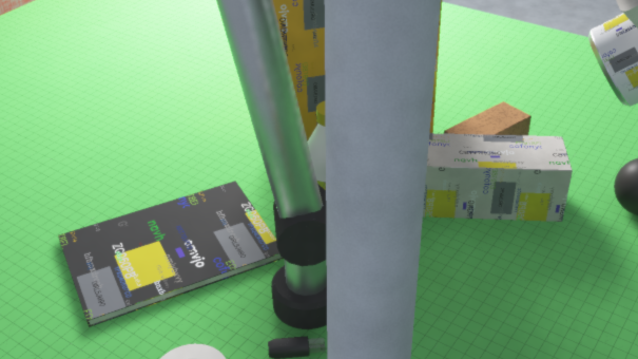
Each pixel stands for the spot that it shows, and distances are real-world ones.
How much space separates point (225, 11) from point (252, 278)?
1.098 ft

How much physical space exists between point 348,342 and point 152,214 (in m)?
0.58

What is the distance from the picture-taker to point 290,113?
0.62 m

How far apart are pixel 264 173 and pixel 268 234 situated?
12.8 centimetres

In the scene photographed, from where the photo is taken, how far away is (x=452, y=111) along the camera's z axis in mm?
1065

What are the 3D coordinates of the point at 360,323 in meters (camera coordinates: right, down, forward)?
(0.018, 0.062, 0.332)

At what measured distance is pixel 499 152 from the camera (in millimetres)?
858

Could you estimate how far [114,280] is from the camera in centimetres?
80.3

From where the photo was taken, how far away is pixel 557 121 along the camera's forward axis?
1.04m

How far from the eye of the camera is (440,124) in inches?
40.96

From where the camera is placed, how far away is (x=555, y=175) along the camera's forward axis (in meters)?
0.83

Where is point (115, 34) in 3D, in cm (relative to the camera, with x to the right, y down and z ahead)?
(-33.9, -24.2, 128.9)

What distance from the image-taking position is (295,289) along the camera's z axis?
0.74 m

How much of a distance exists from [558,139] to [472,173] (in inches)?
4.55

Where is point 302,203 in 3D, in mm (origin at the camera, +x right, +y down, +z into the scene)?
(-15, 21, 675)

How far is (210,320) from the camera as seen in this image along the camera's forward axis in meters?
0.77
